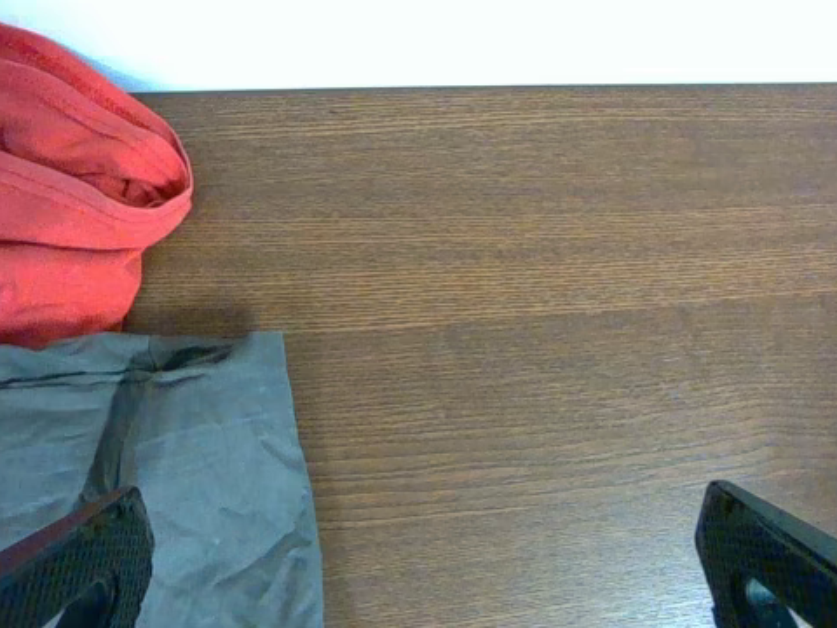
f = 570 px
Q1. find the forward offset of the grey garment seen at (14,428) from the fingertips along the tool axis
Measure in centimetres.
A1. About 13.2 centimetres.

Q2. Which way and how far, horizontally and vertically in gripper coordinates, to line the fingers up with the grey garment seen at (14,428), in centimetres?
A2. Left 18.5 centimetres and down 8.4 centimetres.

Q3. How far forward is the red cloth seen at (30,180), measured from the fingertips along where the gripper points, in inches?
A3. About 8.1 inches.

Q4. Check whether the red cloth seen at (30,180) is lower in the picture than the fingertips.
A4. No.

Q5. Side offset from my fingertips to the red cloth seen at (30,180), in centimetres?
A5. Left 19.6 centimetres.

